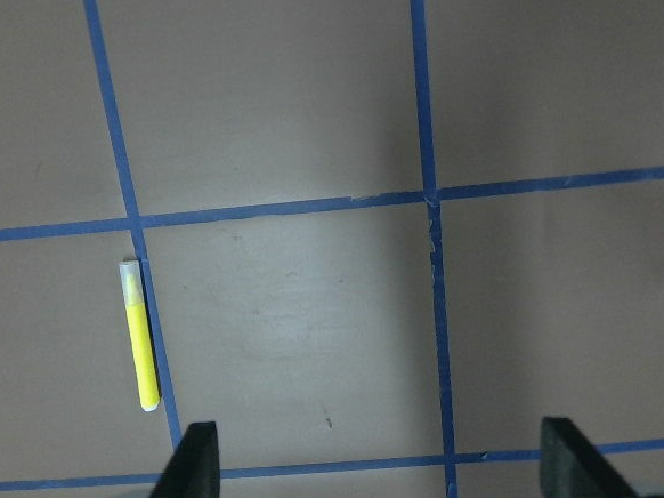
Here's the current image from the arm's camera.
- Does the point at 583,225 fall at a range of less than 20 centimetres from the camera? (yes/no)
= no
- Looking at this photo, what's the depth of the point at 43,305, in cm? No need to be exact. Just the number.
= 45
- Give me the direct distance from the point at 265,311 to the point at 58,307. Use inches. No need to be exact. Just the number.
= 7
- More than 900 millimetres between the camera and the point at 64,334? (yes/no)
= no
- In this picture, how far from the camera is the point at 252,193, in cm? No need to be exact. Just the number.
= 42
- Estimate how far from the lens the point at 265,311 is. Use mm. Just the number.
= 447
